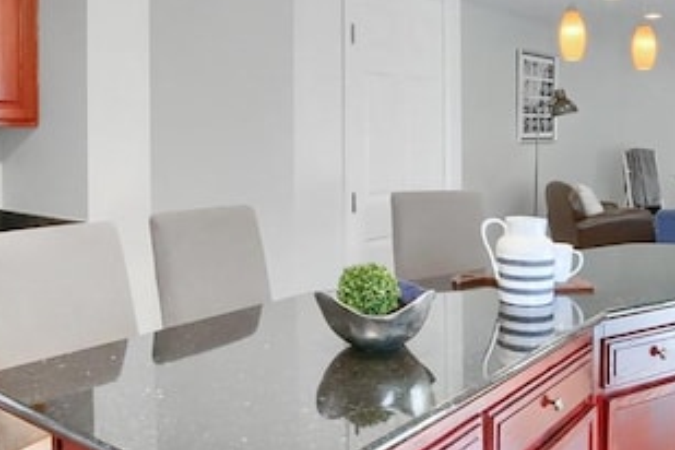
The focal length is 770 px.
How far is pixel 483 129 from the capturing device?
261 inches

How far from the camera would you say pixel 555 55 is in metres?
7.76

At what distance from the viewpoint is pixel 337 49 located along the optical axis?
329 centimetres

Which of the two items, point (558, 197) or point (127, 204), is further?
point (558, 197)

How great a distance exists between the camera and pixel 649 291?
2111 mm

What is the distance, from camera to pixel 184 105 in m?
3.15

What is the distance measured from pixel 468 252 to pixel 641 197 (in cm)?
626

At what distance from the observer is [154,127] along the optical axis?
3.18 meters

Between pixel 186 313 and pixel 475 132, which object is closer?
pixel 186 313

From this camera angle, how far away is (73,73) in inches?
117

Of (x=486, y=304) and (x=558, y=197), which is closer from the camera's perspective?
(x=486, y=304)

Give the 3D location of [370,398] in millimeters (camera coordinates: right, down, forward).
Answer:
(56, 287, 1316)

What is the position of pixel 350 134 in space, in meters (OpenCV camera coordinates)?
(0.06, -0.41, 3.40)

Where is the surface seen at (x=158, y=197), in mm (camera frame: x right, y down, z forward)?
(-738, -120, 3203)

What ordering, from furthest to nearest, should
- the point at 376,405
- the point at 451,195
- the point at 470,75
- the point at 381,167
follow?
the point at 470,75, the point at 381,167, the point at 451,195, the point at 376,405

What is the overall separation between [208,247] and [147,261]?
1.01 metres

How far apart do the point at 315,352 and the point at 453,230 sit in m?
1.41

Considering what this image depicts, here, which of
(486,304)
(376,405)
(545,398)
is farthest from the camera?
(486,304)

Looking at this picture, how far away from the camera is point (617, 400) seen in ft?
6.47

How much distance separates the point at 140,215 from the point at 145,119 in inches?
15.5

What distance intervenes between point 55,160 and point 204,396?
2022mm

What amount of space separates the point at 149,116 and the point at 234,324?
159 centimetres

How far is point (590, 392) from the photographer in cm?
191
